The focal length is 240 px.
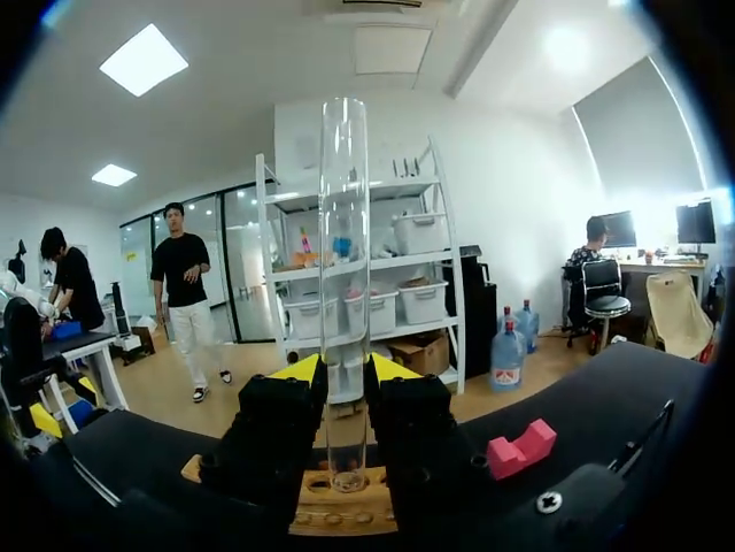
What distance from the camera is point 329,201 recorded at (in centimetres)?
9.5

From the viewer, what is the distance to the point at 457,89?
64.63 inches

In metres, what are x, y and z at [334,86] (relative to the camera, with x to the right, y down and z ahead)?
(-0.157, -1.609, 1.725)

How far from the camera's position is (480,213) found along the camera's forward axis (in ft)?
6.054

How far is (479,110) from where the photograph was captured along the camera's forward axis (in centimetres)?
177.2

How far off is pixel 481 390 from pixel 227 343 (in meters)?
3.365

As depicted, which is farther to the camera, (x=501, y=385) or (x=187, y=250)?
(x=187, y=250)

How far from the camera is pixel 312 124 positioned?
5.943 ft

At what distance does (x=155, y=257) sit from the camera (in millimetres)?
1591

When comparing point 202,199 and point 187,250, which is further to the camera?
point 202,199

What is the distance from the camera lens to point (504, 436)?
22.0cm

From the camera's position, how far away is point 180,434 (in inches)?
10.32

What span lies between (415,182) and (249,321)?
3018 mm

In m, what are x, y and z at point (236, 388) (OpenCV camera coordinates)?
(-1.084, 1.126, 1.875)

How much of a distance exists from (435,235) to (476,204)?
80.5 cm

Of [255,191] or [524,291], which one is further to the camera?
[255,191]

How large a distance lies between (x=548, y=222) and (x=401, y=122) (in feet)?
5.648
